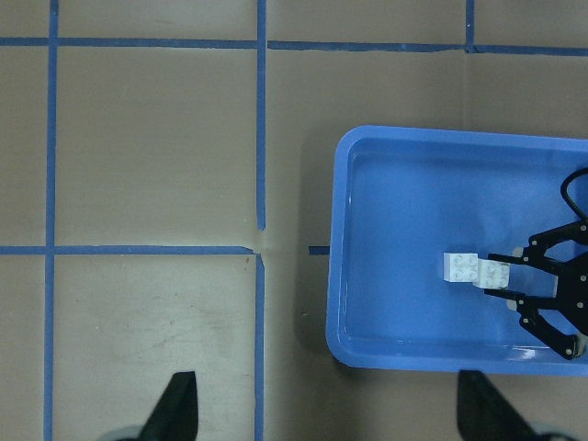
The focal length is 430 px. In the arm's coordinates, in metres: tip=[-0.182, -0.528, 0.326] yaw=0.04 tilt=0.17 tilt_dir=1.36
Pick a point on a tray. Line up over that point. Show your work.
Tray: pixel (367, 275)
Where the gripper would land: (298, 287)
Gap right in the picture ≈ 0.082 m
Gap up in the picture ≈ 0.013 m
Picture right, in the arm's axes = (cos(yaw), sin(yaw)) = (cos(0.04), sin(0.04)) = (0.999, 0.040)
Picture up, in the arm's axes = (-sin(yaw), cos(yaw)) = (-0.040, 0.999)
Move = gap right × picture right + gap up × picture up = 0.082 × (0.999, 0.040) + 0.013 × (-0.040, 0.999) = (0.081, 0.016) m
Goal = tip + move = (-0.182, -0.528) + (0.081, 0.016) = (-0.101, -0.512) m
Distance to move = √(0.081² + 0.016²) = 0.083 m
Lined up to begin with (within 0.02 m)? 0.083 ≥ 0.02, so no
